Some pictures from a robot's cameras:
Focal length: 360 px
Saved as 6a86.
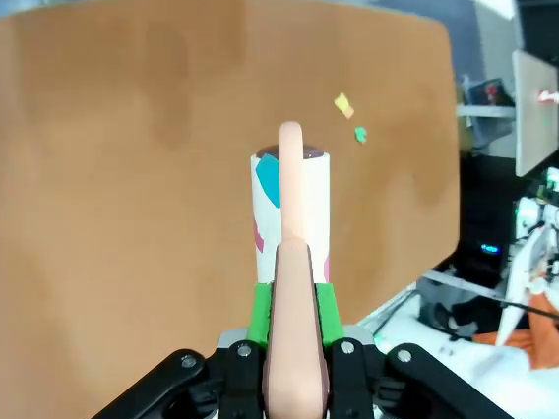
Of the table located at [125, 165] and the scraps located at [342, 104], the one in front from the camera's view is the table.
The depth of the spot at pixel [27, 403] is 31cm.
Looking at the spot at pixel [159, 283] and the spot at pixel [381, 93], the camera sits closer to the spot at pixel [159, 283].
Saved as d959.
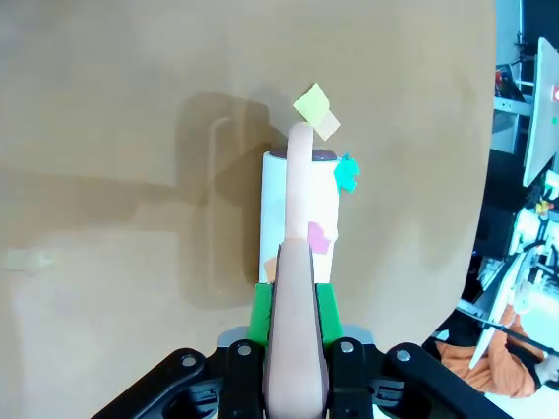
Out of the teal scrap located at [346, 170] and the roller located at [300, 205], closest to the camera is the roller.
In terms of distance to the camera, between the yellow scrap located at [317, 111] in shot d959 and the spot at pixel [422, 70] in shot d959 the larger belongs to the spot at pixel [422, 70] in shot d959.
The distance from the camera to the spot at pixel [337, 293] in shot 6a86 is 62cm.
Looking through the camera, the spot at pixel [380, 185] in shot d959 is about 32cm away.
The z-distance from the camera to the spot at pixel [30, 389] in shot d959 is 15cm.
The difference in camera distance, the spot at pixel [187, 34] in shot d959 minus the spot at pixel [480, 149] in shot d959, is -32cm.
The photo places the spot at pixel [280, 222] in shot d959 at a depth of 20cm.
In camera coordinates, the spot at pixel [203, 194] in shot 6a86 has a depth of 44cm.
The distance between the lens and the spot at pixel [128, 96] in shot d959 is 15cm.
